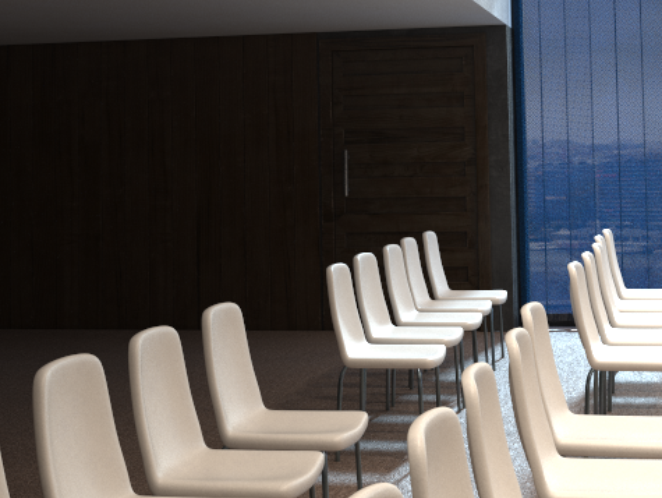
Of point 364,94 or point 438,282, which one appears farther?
point 364,94

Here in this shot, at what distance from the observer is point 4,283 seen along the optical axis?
1100 cm

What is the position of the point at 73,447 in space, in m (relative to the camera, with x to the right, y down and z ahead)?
(-0.70, 0.53, 3.55)

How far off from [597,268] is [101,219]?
5177 mm

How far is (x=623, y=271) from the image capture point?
32.0ft

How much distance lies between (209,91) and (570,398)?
4550 mm

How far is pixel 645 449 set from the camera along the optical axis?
4.05 meters

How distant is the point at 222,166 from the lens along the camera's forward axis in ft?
34.0

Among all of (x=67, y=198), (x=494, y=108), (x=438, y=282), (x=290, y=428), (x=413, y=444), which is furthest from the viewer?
(x=67, y=198)

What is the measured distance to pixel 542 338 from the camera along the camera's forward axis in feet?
14.7

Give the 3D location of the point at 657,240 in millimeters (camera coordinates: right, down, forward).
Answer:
(2604, -59, 9663)

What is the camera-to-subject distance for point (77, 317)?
1083 cm

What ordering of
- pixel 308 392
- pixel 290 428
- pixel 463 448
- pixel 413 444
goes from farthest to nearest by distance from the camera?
pixel 308 392
pixel 290 428
pixel 463 448
pixel 413 444

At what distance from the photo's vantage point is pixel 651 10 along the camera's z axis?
31.2ft

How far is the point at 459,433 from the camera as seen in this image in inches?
108

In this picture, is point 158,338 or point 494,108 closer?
point 158,338

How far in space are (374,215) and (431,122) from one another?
900mm

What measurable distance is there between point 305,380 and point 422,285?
0.96 meters

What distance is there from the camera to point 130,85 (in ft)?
34.6

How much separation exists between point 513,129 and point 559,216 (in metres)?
0.81

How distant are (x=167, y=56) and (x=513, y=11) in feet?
9.71

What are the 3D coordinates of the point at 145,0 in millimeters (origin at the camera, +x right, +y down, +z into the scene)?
(-1200, -1604, 7891)

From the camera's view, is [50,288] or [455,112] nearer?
[455,112]
